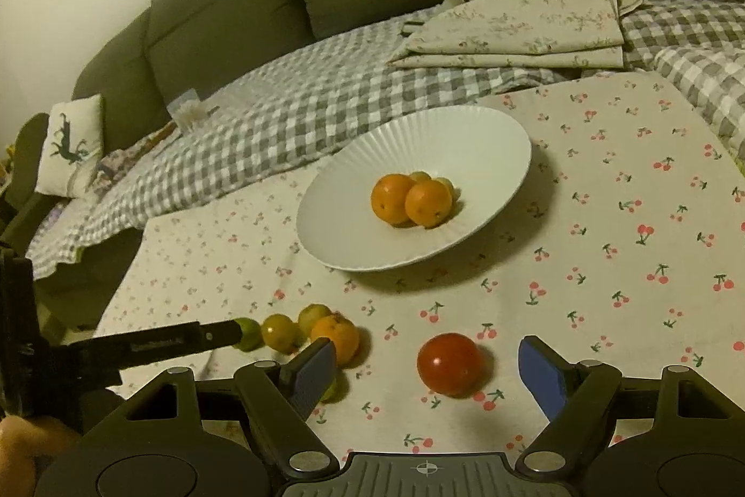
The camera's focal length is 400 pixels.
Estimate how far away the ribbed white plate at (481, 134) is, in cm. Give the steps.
True size ≈ 20.9 cm
Edges: (299, 241), (528, 135)
Apparent size = √((528 - 299)² + (241 - 135)²) = 252 px
Depth = focal length × true size / apparent size = 400 × 20.9 / 252 = 33.2 cm
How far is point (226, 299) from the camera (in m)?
0.376
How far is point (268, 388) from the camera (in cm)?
8.0
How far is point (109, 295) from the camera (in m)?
0.813
